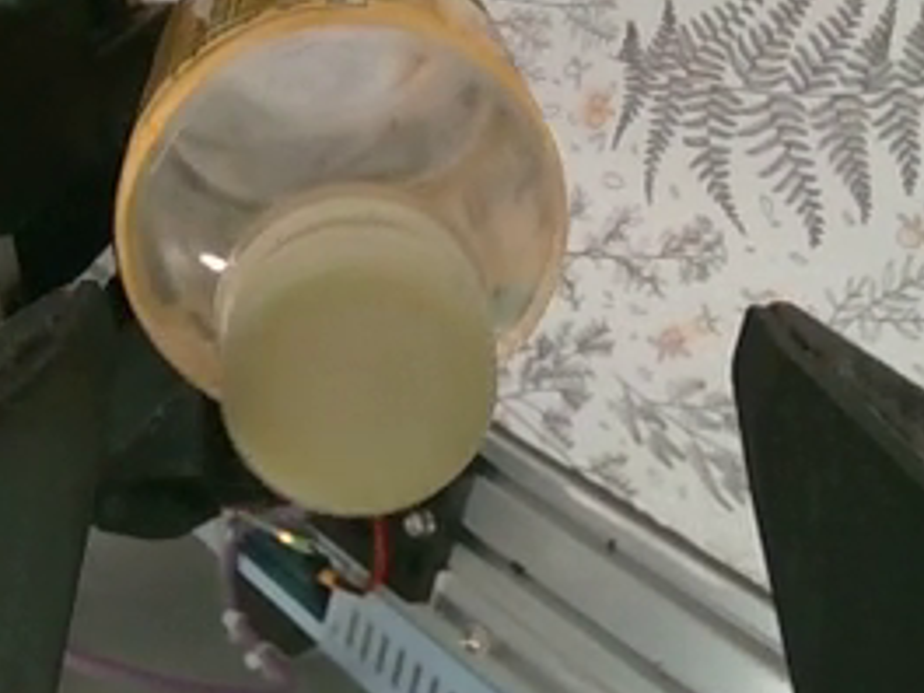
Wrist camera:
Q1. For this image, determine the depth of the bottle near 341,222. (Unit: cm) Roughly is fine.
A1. around 15 cm

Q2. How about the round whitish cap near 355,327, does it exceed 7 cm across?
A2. nope

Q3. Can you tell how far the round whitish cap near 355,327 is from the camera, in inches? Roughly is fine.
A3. around 6 in

